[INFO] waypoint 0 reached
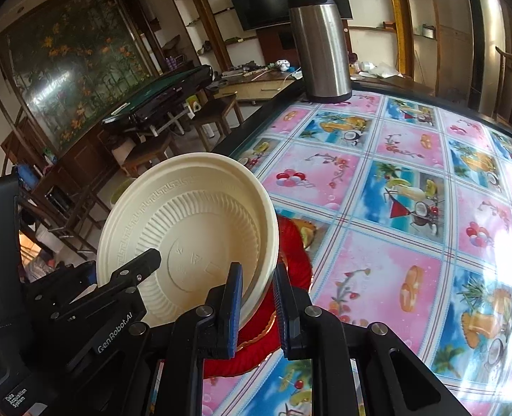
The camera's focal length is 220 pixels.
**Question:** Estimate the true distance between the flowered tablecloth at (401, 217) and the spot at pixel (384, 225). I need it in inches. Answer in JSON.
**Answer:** {"answer_in": 1.1}

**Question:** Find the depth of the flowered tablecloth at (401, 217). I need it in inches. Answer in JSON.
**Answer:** {"answer_in": 9.2}

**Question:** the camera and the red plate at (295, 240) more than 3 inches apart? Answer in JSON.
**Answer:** {"answer": true}

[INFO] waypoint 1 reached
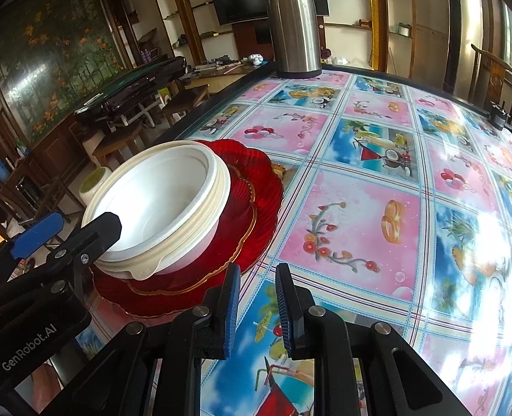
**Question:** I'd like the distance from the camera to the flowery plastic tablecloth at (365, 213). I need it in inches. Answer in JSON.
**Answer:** {"answer_in": 7.9}

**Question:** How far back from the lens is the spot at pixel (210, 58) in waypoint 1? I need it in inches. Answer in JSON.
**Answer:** {"answer_in": 93.4}

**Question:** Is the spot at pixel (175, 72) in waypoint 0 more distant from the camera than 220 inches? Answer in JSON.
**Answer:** {"answer": false}

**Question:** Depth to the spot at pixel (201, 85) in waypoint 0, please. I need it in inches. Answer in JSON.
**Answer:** {"answer_in": 64.5}

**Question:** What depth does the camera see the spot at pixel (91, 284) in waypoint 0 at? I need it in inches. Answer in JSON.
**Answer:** {"answer_in": 5.2}

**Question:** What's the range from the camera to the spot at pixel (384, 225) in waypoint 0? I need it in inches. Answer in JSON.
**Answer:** {"answer_in": 9.2}

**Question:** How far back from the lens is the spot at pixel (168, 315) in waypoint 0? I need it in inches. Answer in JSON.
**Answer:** {"answer_in": 5.6}

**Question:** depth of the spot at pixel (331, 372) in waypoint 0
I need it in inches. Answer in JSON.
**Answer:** {"answer_in": 1.8}

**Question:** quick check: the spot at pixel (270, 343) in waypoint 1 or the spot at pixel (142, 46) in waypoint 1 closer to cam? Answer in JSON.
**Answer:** {"answer": "spot at pixel (270, 343) in waypoint 1"}

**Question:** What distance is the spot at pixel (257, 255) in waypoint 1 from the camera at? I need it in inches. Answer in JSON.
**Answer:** {"answer_in": 5.6}

